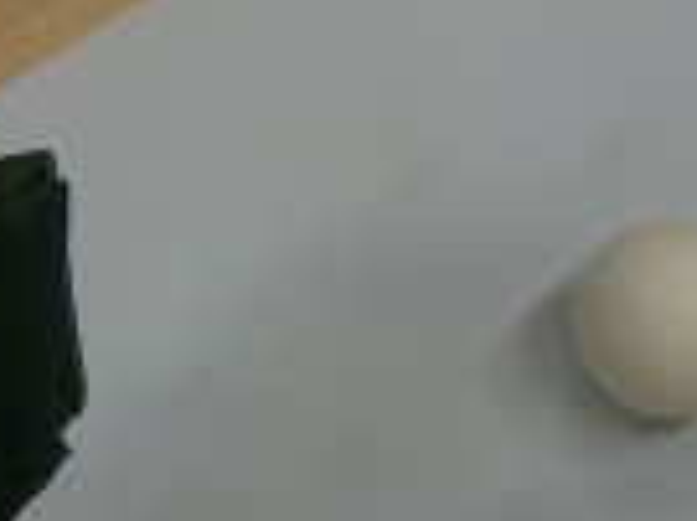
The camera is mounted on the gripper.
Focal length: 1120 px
The distance from the camera to the ball @ (668, 317) comes out to 20.9 cm.
Seen from the camera, the spot at pixel (271, 136) lies at a depth of 28.6 cm.
The distance from the ball @ (668, 317) to the spot at pixel (689, 49) is 10.9 cm.
From where the picture was taken, the spot at pixel (405, 162) is about 27.7 cm away.
The range from the camera to the spot at pixel (286, 214) is 27.2 cm.
Relative to the camera, the spot at pixel (389, 100) sits at a depth of 28.9 cm.
